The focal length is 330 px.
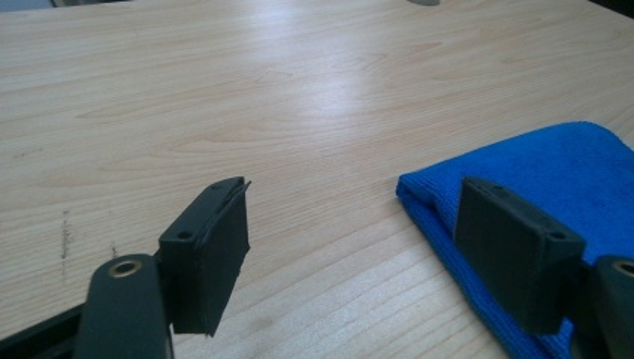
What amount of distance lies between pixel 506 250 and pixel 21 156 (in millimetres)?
250

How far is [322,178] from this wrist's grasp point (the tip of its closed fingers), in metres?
0.087

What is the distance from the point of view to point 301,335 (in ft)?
0.461

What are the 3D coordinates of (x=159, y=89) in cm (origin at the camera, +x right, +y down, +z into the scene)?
(-12.0, -6.9, 24.4)

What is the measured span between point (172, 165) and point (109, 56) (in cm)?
14.4

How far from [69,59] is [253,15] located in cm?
17.1

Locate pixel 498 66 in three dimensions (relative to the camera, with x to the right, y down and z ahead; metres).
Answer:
(0.176, -0.110, 0.314)

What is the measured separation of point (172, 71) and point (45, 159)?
112mm

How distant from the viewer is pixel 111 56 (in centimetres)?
26.7

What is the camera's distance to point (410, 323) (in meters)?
0.148

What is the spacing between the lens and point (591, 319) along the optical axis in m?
0.063

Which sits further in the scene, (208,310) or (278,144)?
(278,144)

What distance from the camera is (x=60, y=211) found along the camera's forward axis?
0.169 metres

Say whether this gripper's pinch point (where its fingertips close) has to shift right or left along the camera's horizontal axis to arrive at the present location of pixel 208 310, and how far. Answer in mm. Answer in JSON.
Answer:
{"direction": "left", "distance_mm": 34}

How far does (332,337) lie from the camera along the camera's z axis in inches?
5.56

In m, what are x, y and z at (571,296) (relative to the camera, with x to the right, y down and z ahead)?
(0.053, 0.025, 0.068)

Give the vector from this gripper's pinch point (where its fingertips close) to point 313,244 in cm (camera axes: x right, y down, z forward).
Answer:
(-1.2, 2.7, 5.7)

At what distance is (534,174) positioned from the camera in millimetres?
189

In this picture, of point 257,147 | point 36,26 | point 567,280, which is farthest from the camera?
point 36,26

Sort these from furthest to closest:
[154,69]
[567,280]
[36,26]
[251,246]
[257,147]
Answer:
[36,26] > [154,69] > [257,147] > [251,246] > [567,280]

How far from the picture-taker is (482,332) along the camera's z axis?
0.148 m

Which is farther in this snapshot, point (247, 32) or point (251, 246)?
point (247, 32)

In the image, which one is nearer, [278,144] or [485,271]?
[485,271]

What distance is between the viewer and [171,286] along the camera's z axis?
0.069 meters

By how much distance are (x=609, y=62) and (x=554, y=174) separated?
0.256 metres

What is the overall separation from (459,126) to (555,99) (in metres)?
0.113

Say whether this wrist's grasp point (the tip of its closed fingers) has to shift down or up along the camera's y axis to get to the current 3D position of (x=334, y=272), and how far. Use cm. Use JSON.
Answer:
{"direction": "down", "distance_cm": 3.9}
